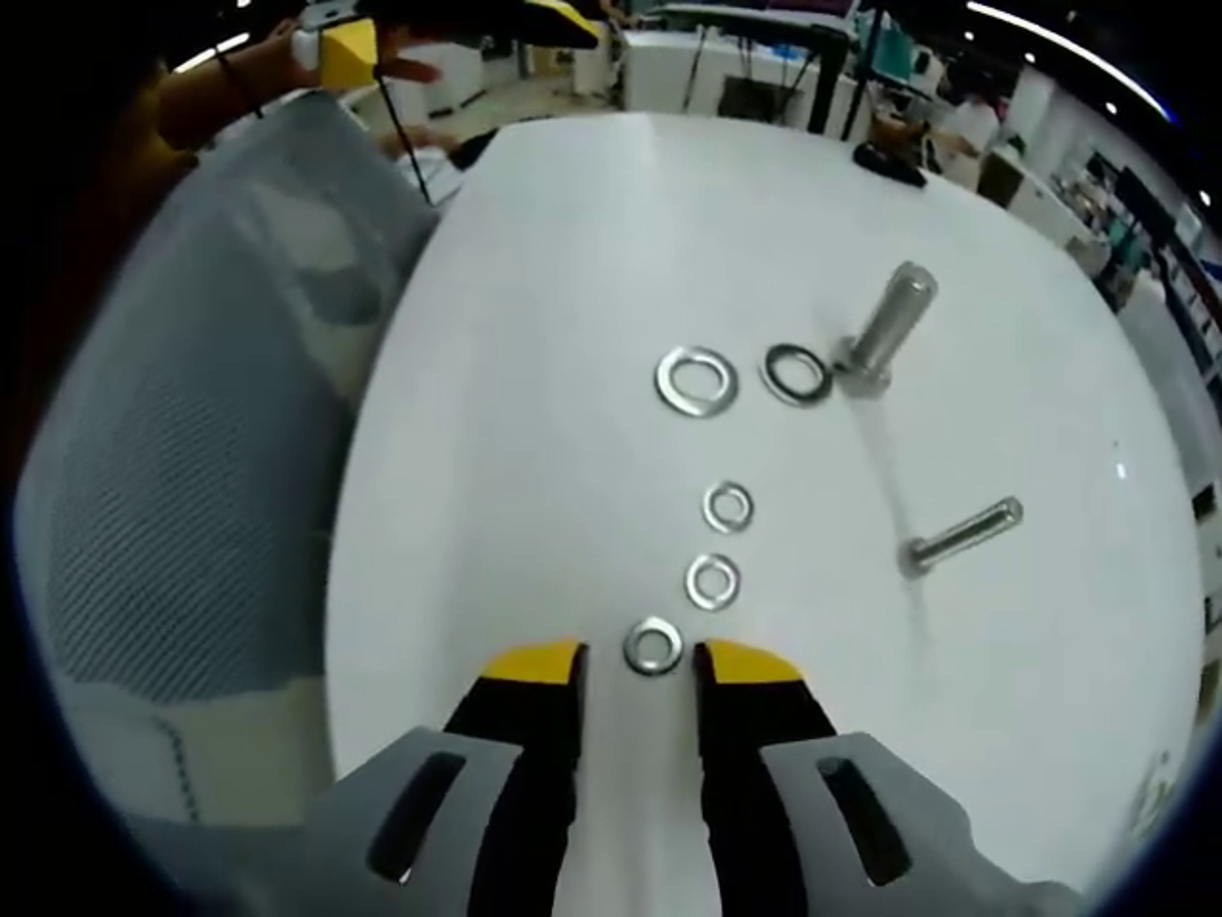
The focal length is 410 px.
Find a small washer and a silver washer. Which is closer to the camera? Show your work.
Small washer: pixel (711, 562), depth ≈ 13.4 cm
Silver washer: pixel (690, 405), depth ≈ 16.2 cm
Depths: 13.4 < 16.2
Closer: small washer
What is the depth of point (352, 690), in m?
0.111
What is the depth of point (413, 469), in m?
0.152
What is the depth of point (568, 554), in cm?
13.7
